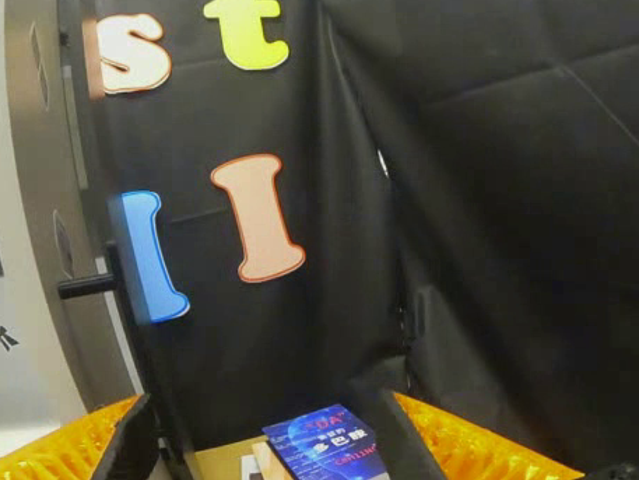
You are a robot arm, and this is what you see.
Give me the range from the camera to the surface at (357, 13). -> 92.2 cm.
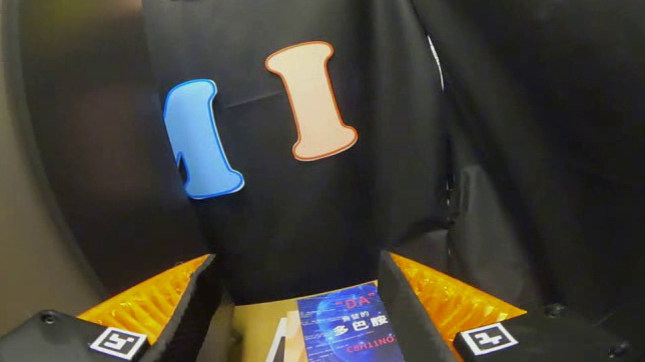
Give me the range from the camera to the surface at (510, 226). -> 62.9 cm.
